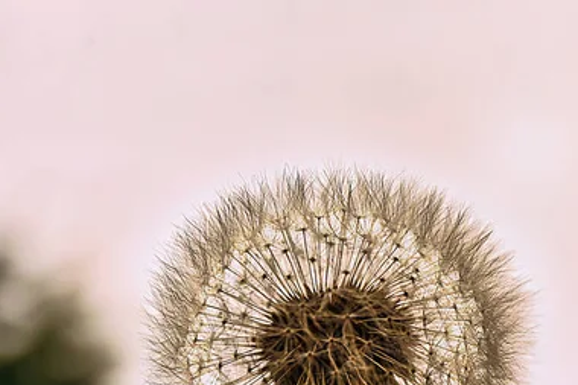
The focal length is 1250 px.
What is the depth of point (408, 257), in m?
0.154
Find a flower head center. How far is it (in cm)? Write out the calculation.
Position in the image: (335, 346)
Edges: (260, 355), (411, 335)
Apparent size = sqrt((411 - 260)**2 + (355 - 335)**2) = 152 px
True size ~ 1.8 cm
Distance from the camera = focal length * true size / apparent size = 1250 * 1.8 / 152 = 14.8 cm
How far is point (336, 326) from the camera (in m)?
0.147
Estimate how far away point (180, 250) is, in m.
0.155
